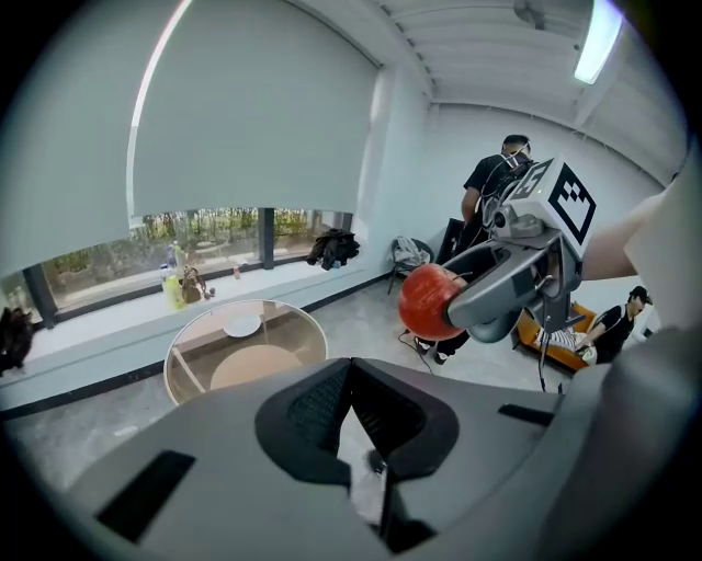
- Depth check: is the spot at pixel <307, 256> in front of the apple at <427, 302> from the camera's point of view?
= No.
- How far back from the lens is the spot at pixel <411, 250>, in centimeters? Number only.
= 234.6
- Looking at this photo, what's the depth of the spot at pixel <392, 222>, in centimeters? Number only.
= 221.4
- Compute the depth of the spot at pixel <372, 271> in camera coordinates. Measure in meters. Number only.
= 2.320
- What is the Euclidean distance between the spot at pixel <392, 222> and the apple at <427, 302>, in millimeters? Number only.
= 2299
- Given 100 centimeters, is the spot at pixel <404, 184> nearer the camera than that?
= No.
